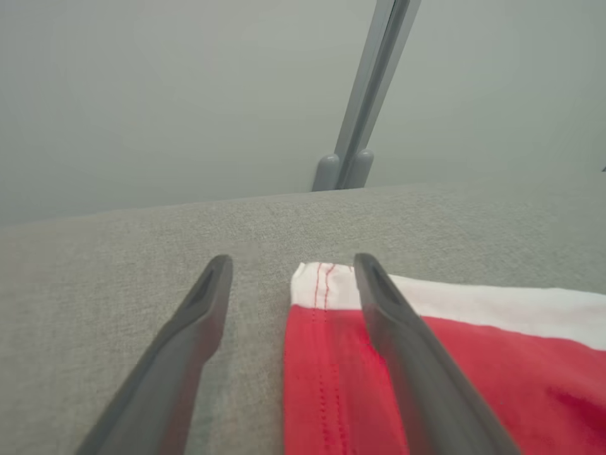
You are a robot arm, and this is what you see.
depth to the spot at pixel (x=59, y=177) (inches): 14.5
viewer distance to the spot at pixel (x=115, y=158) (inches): 14.5
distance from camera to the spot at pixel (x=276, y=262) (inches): 6.5
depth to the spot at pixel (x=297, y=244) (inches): 7.1
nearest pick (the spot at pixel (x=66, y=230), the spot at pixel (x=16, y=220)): spot at pixel (x=66, y=230)
